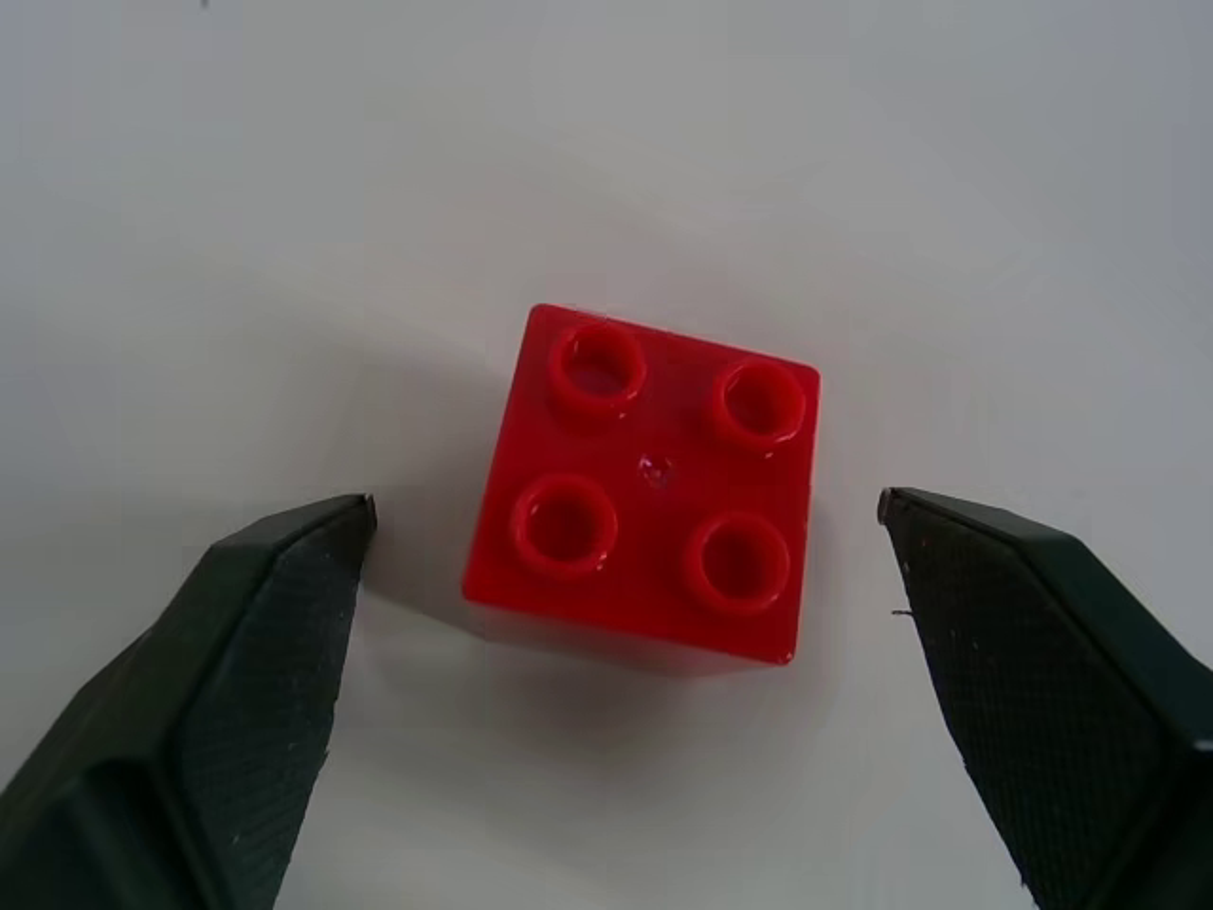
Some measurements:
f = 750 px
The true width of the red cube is 3.7 cm.
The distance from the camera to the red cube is 8.6 cm.
